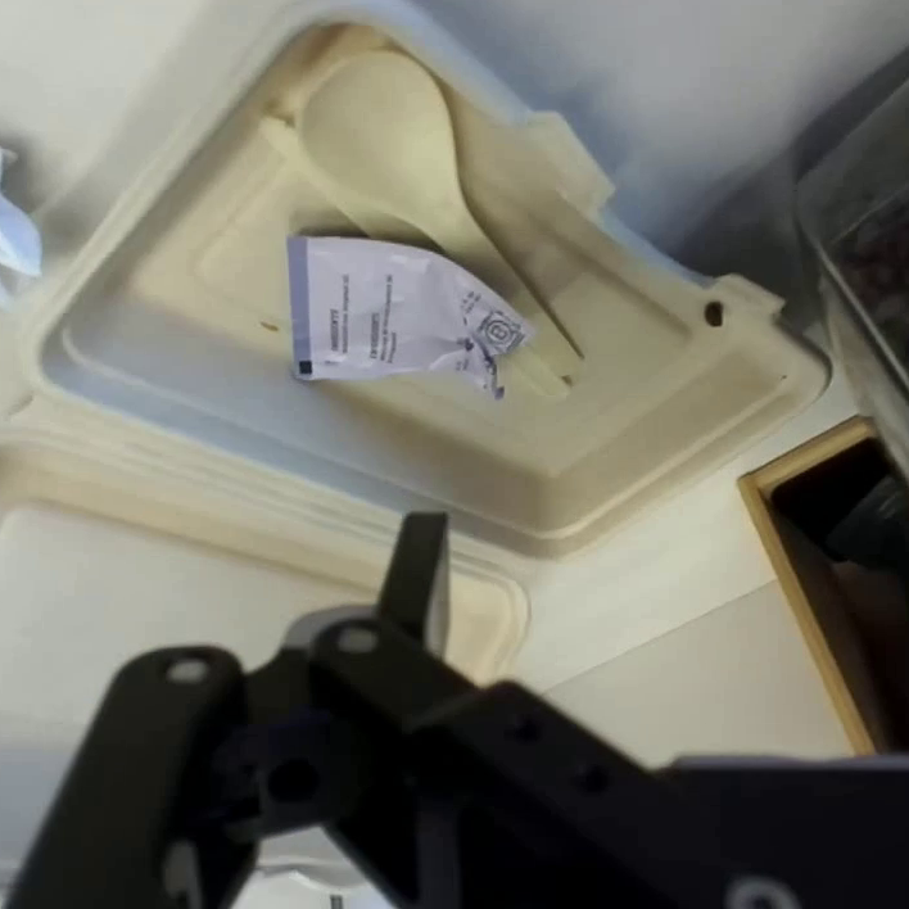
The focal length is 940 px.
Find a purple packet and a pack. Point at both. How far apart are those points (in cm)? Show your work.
Purple packet: pixel (393, 310), depth ≈ 27.5 cm
Pack: pixel (194, 331), depth ≈ 27.8 cm
Difference across the image ≈ 5.9 cm
Depth difference = 27.8 − 27.5 = 0.3 cm
Total distance = √(difference across the image² + depth difference²) = √(5.9² + 0.3²) = 5.9 cm
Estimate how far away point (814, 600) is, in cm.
39.9
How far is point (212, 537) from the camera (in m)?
0.339
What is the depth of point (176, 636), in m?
0.345
